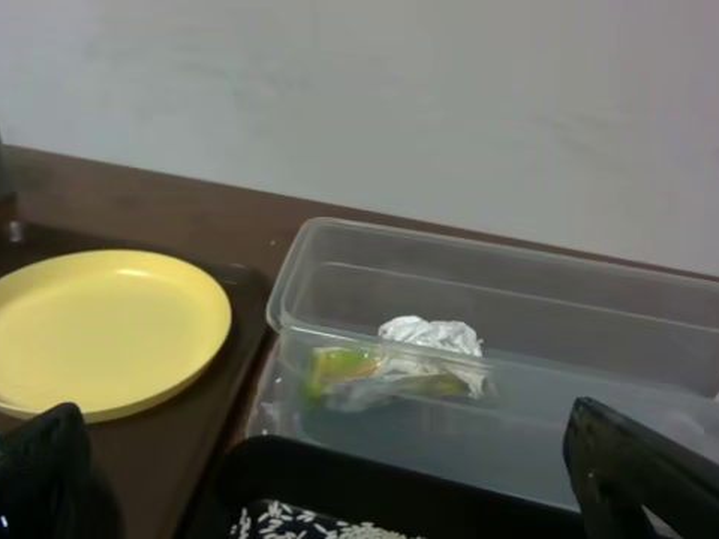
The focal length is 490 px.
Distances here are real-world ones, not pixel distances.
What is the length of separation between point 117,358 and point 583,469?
0.316 metres

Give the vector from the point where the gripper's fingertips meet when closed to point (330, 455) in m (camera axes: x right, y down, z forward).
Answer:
(-0.007, 0.062, 0.157)

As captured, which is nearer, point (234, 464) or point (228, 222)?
point (234, 464)

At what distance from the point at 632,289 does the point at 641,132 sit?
28.1cm

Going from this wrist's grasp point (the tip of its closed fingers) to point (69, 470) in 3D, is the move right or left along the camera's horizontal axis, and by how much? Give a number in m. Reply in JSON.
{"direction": "left", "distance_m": 0.045}

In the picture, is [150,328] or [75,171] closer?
[150,328]

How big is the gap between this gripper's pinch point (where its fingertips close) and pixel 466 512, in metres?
0.190

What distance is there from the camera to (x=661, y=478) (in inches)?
2.81

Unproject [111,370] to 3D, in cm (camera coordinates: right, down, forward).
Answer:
(-16.8, 6.9, 31.5)

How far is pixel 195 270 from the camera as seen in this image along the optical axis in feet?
1.337

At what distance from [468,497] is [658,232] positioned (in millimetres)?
484

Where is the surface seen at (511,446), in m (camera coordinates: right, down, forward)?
(0.079, 0.093, 0.262)

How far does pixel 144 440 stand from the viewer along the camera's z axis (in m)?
0.275

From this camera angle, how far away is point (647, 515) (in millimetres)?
74

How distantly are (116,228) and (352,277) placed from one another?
11.19 inches

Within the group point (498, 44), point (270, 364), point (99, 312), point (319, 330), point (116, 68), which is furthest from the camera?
point (116, 68)

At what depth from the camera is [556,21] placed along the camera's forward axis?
505 mm

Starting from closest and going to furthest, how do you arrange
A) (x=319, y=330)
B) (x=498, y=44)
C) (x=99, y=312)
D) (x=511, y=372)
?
(x=319, y=330), (x=511, y=372), (x=99, y=312), (x=498, y=44)

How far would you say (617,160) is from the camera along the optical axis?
0.565 m

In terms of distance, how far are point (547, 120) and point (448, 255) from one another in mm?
296

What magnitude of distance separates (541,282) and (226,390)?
9.02 inches

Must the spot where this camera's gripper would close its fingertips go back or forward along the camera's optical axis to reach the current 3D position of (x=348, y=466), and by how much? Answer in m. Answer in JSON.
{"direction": "forward", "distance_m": 0.158}

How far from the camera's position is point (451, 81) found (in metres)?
0.542

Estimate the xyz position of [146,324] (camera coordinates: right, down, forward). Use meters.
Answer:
(-0.165, 0.042, 0.361)

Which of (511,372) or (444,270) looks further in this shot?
(444,270)

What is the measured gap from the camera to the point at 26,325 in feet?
1.092

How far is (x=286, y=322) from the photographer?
0.244m
